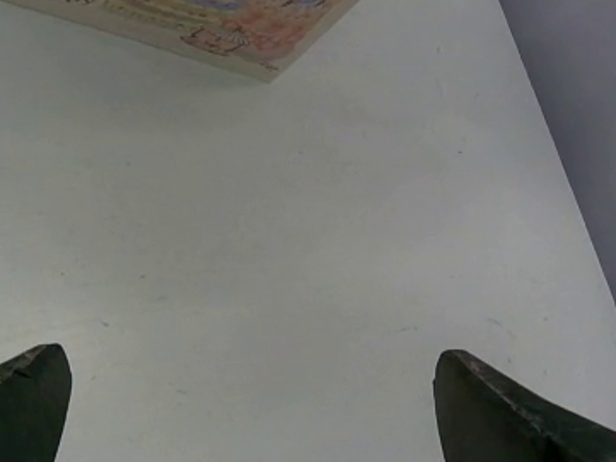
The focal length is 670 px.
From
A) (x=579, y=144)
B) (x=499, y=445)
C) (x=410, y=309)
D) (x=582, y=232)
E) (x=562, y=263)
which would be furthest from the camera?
(x=579, y=144)

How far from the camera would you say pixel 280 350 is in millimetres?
421

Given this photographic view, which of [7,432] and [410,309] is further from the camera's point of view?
[410,309]

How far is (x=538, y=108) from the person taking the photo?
30.65 inches

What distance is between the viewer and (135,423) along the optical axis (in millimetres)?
341

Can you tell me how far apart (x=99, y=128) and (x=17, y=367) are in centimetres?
29.1

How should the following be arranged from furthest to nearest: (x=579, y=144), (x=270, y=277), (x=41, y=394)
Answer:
(x=579, y=144), (x=270, y=277), (x=41, y=394)

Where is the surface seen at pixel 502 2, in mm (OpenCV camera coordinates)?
(237, -278, 855)

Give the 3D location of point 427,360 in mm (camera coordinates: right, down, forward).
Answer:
(90, 99, 507)

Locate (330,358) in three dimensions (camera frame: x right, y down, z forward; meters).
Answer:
(0.015, 0.086, 0.444)

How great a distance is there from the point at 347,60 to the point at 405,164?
0.099 meters

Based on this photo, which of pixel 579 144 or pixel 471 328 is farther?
pixel 579 144

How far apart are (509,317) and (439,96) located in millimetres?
217

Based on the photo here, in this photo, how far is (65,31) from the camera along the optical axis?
0.403 metres

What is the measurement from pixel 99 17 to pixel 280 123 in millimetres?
149

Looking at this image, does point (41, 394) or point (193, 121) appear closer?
point (41, 394)

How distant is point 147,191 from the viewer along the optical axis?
0.399 meters

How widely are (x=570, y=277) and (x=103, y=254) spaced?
0.503 metres

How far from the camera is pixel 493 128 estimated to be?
2.286 feet

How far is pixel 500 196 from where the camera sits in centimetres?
65.9

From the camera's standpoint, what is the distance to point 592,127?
2.585 ft

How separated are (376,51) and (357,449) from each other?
34.8cm

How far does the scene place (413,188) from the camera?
1.880ft
